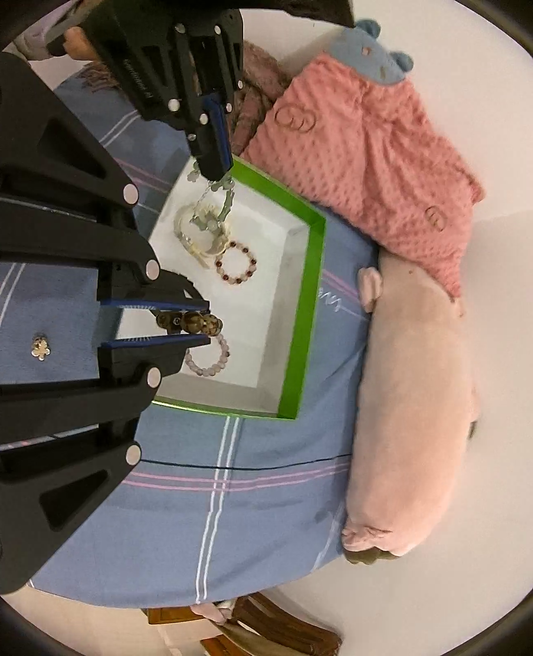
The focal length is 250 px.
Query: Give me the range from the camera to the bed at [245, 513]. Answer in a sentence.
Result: Looking through the camera, the bed at [245, 513] is about 0.298 m away.
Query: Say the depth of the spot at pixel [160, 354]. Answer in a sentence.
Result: The spot at pixel [160, 354] has a depth from the camera of 0.086 m.
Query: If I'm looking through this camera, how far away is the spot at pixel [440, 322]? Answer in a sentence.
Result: The photo places the spot at pixel [440, 322] at a depth of 0.397 m.
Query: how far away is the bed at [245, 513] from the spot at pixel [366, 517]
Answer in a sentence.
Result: A string stretched from the spot at pixel [366, 517] to the bed at [245, 513] would measure 0.229 m.
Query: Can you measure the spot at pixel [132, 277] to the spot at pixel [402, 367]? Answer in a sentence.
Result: The segment joining the spot at pixel [132, 277] and the spot at pixel [402, 367] has a length of 0.423 m.
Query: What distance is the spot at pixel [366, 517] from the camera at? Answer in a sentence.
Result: The spot at pixel [366, 517] appears at a camera distance of 0.332 m.
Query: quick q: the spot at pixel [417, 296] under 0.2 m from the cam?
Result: No
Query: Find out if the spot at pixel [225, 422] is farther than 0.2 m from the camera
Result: Yes
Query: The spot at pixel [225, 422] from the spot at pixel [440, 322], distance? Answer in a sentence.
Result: Measured point to point, the spot at pixel [225, 422] and the spot at pixel [440, 322] are 0.414 m apart.
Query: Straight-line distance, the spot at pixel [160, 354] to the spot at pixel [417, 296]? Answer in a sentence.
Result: Measured in 3D, the distance from the spot at pixel [160, 354] to the spot at pixel [417, 296] is 0.472 m.
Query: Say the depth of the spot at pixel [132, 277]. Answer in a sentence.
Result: The spot at pixel [132, 277] lies at roughly 0.075 m from the camera.
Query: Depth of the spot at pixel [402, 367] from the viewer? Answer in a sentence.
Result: From the viewpoint of this photo, the spot at pixel [402, 367] is 0.382 m away.
